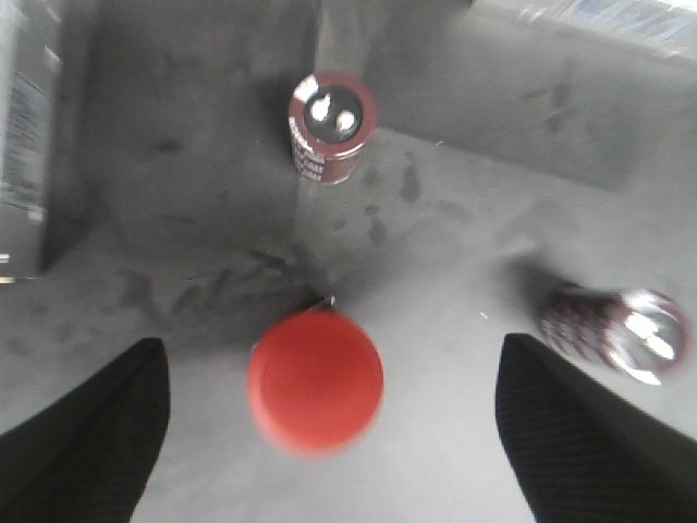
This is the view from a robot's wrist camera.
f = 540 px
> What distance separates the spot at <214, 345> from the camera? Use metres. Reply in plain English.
Depth: 0.228 meters.
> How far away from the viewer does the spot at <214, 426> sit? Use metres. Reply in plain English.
I'd say 0.225 meters.
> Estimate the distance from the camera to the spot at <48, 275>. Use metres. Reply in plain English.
About 0.227 meters.
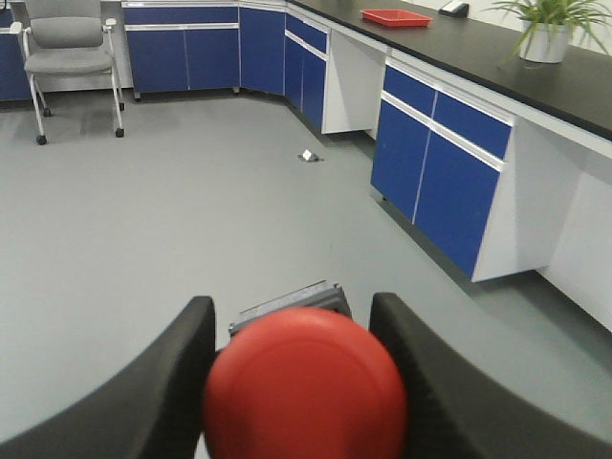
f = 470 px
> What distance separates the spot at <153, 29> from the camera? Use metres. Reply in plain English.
Depth: 3.222 meters.
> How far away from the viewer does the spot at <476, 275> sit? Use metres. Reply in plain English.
I'd say 1.640 meters.
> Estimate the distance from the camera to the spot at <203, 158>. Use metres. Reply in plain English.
About 2.612 meters.
